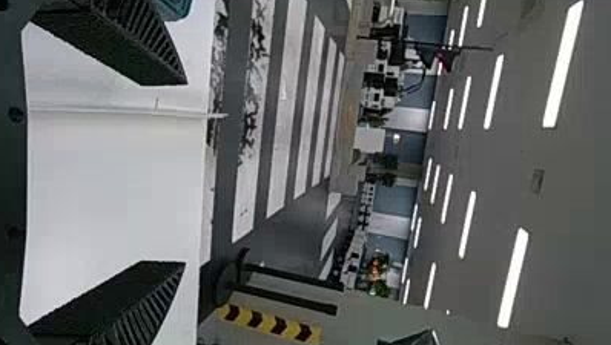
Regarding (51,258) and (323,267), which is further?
(323,267)

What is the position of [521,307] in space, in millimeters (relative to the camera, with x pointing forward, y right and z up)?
(3498, 2290, -1437)

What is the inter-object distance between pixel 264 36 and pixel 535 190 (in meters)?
3.249

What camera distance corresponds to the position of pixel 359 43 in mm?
6316

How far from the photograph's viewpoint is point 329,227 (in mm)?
7712

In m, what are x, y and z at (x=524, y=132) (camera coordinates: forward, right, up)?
(4.212, 2.789, 0.511)

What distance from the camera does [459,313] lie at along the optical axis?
5684 millimetres

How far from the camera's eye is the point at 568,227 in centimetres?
288.8

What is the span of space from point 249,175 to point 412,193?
12.469 metres

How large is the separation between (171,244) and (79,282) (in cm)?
17.2

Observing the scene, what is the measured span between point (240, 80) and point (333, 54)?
325.0 cm

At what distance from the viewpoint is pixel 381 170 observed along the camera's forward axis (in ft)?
47.159

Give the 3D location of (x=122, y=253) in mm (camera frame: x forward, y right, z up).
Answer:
(459, -255, -113)

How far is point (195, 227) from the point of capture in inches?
24.85

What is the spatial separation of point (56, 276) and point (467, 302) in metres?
6.077

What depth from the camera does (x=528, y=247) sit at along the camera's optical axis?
11.714 feet

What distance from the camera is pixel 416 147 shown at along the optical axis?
1402.7 centimetres

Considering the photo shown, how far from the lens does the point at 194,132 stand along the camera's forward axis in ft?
1.916

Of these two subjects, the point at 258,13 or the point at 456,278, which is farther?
the point at 456,278

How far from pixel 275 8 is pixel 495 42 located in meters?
5.262

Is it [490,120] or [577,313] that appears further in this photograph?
[490,120]

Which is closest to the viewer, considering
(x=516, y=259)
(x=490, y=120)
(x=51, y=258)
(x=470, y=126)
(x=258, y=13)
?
(x=51, y=258)

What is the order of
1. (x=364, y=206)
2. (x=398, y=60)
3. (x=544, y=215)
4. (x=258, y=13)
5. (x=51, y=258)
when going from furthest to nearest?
(x=364, y=206)
(x=398, y=60)
(x=544, y=215)
(x=258, y=13)
(x=51, y=258)
